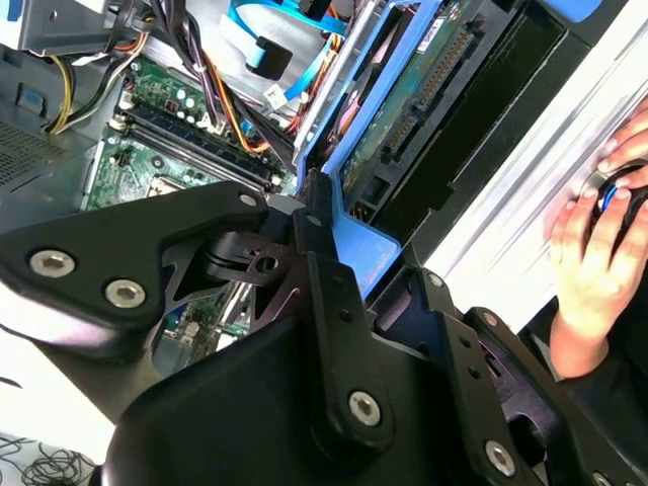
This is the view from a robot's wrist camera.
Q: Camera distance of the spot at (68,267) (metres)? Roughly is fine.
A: 0.06
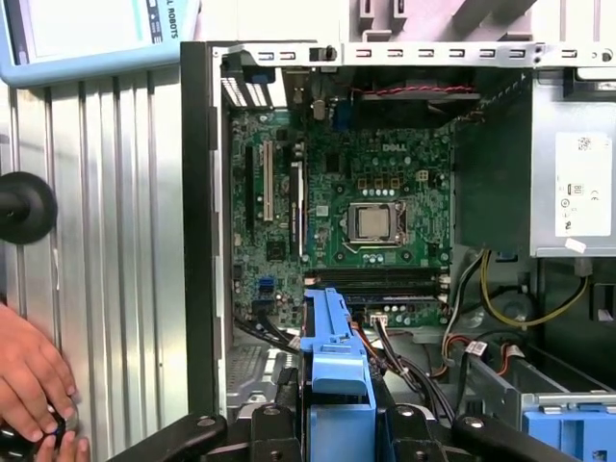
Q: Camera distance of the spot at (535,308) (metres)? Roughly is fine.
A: 0.44
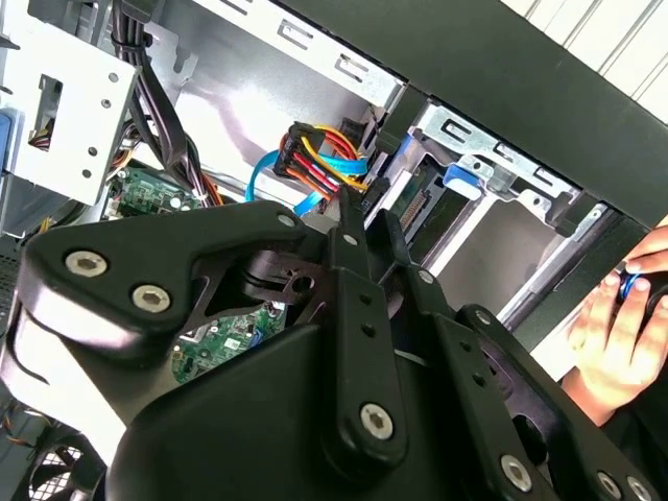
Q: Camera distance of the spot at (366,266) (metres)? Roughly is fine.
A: 0.11
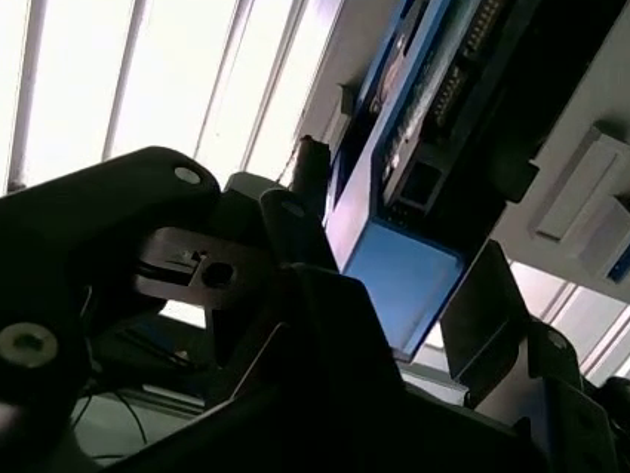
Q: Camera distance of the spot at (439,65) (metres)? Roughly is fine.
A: 0.12
